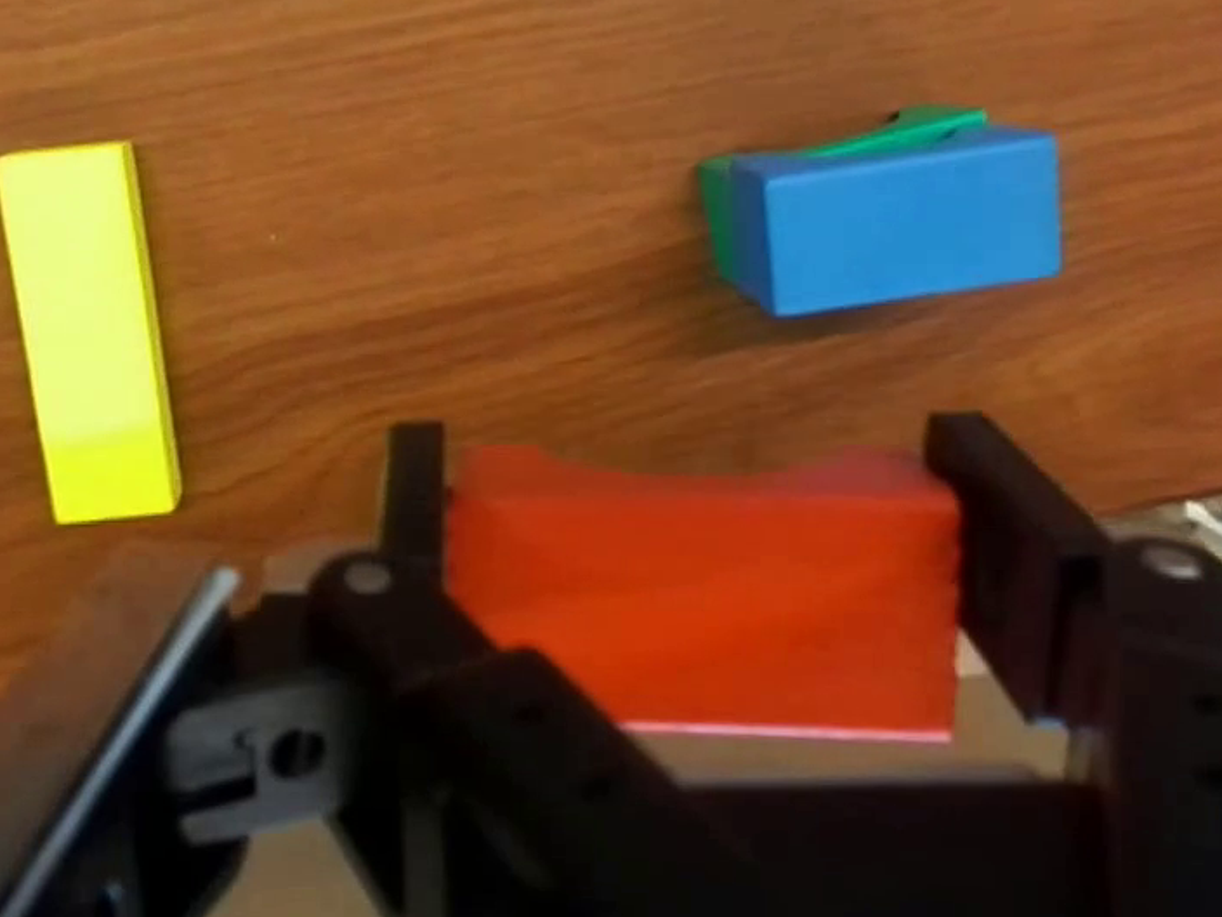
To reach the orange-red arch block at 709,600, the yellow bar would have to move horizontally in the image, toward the right.
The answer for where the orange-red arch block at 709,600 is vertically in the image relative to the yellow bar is down.
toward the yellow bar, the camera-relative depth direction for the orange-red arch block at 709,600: farther
